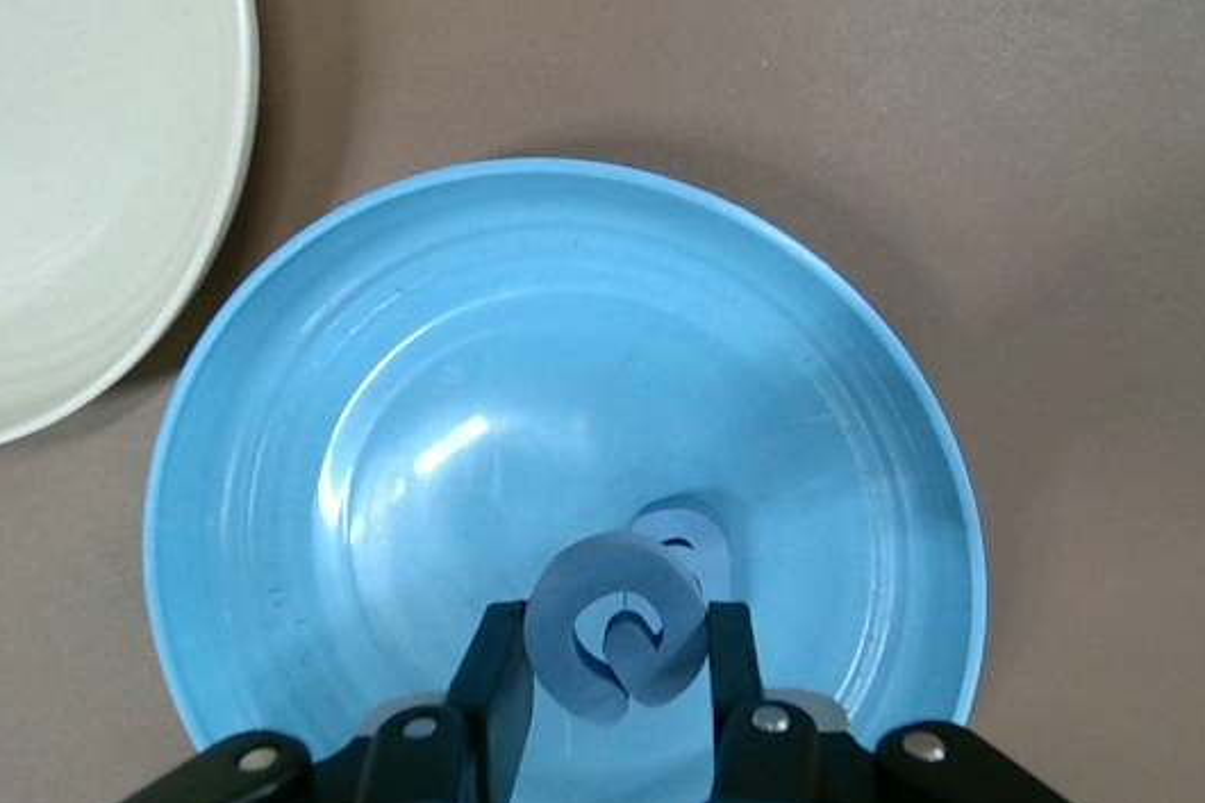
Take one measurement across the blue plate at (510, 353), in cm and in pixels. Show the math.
Real size ≈ 18.4 cm
Edge pixels: (153, 462), (955, 446)
Size in the image = √((955 − 153)² + (462 − 446)²) = 802 px
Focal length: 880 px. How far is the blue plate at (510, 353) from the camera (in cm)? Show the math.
Distance from the camera = focal length × real size / size in the image = 880 × 18.4 / 802 = 20.2 cm
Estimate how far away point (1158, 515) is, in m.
0.211
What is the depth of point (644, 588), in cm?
14.9
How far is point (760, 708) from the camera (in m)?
0.118
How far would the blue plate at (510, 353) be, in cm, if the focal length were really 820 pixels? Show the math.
Distance from the camera = focal length × real size / size in the image = 820 × 18.4 / 802 = 18.8 cm
